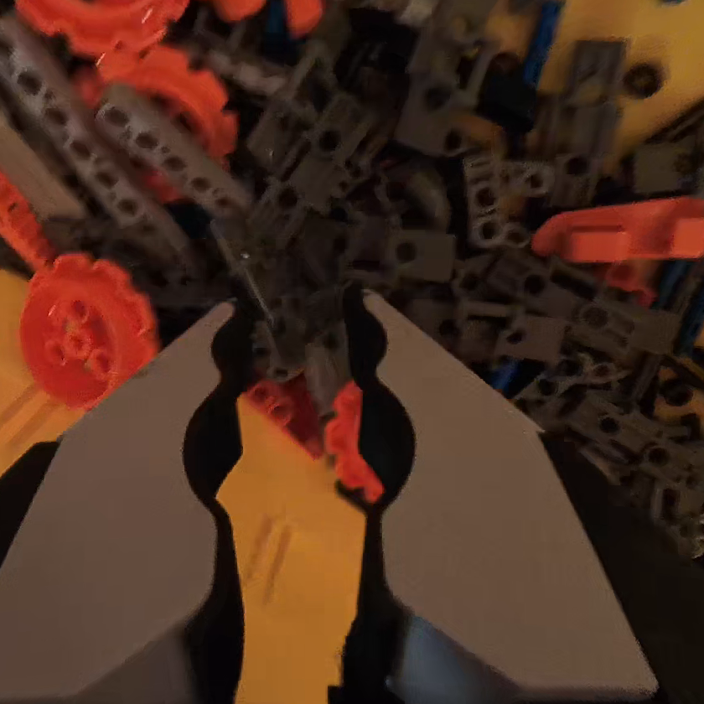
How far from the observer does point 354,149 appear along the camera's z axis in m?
0.157

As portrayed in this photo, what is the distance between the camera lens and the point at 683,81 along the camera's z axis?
164 millimetres

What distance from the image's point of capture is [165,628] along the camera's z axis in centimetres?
6.8

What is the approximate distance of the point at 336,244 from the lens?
0.166 metres

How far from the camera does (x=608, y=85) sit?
160 millimetres
